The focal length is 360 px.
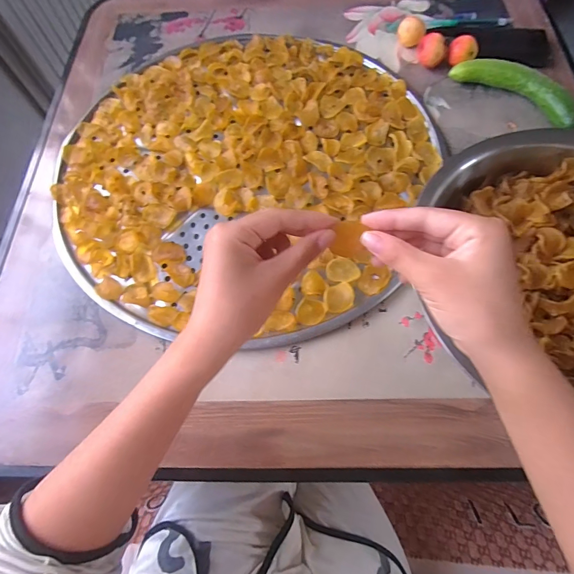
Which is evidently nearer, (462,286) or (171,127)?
(462,286)

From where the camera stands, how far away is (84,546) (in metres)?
0.239

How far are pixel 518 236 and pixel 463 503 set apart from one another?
0.423 meters

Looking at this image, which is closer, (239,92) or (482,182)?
(482,182)

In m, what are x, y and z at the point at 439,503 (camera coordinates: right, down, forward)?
(0.233, 0.331, 0.545)

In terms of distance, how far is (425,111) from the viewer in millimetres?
505

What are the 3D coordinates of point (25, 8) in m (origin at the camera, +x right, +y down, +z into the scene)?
(-0.709, -0.754, 0.966)

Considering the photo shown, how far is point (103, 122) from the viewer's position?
1.703 feet

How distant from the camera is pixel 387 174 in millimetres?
456

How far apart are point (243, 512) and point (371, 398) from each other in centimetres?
19.3

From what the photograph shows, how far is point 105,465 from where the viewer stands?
236 millimetres

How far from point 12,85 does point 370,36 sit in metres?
1.056

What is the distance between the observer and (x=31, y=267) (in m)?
0.439

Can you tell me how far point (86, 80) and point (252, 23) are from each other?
0.289 meters

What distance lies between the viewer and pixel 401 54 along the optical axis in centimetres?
56.3

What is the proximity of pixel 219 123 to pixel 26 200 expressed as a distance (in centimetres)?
27.8

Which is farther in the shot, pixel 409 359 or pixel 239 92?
pixel 239 92

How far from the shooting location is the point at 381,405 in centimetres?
36.3

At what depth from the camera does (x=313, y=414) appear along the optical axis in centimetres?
36.3

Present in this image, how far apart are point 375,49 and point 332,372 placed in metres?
0.511

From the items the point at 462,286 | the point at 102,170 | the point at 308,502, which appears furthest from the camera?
the point at 102,170

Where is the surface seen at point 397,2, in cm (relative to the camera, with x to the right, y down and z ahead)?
(18.9, -48.6, 60.8)

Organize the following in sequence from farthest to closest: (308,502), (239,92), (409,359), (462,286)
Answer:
(239,92) > (308,502) > (409,359) > (462,286)
